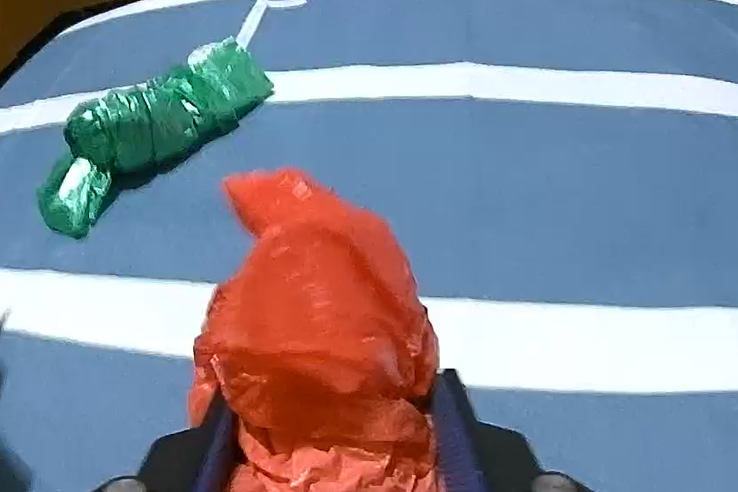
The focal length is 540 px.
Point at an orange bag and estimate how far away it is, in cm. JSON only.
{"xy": [320, 384], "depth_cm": 9.1}
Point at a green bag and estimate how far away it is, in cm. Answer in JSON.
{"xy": [157, 129], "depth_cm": 21.0}
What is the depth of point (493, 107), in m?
0.213
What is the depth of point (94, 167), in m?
0.209
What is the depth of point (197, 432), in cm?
9.3
